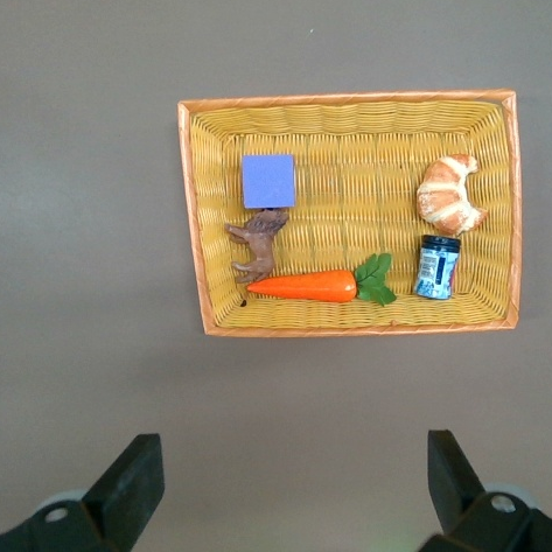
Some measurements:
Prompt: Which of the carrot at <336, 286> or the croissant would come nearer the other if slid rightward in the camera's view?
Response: The carrot

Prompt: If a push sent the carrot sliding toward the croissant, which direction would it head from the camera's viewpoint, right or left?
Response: Right

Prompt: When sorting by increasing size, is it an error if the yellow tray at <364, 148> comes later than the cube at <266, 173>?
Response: No

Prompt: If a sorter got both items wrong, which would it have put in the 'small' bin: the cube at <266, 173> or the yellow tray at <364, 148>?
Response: The yellow tray

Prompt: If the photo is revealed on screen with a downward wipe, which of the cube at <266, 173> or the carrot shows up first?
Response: The cube

